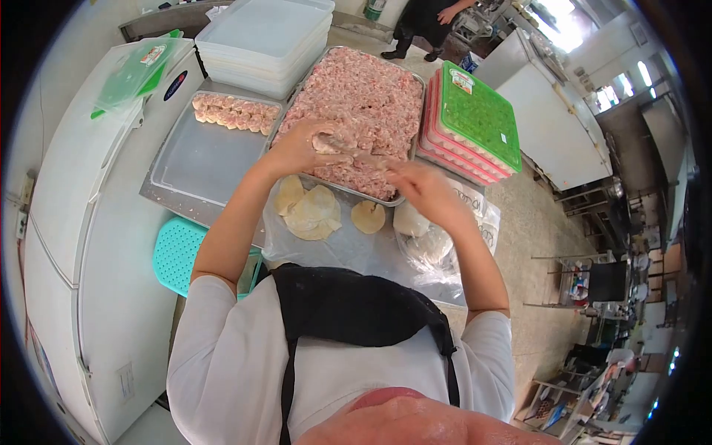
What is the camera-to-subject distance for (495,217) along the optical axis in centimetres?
55.6

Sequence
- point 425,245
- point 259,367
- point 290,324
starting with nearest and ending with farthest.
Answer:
1. point 259,367
2. point 290,324
3. point 425,245

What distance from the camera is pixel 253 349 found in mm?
178

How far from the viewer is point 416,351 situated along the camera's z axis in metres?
0.223

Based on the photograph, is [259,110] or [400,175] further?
[259,110]

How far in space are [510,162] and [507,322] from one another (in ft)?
1.402

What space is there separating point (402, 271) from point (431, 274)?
7.6 centimetres

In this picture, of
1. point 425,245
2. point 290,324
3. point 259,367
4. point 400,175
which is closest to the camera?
point 259,367

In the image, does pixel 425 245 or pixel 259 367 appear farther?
pixel 425 245

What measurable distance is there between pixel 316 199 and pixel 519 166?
0.567m

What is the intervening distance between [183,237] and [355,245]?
24.54 inches

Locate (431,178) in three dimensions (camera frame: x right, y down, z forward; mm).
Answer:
(105, -64, 293)

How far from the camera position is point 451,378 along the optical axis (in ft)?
0.641

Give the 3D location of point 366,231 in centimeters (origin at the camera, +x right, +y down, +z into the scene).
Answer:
(3.1, 1.3, 55.6)

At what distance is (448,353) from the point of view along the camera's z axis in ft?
0.744

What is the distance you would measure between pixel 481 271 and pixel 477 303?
70 mm

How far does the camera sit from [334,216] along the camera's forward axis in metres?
0.541

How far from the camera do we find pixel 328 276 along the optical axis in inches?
11.77

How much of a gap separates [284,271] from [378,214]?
33.2 cm

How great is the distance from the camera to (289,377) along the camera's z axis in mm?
162

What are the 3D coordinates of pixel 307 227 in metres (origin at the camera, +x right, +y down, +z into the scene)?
(-0.104, 0.004, 0.511)

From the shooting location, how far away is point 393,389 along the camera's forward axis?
9.0cm
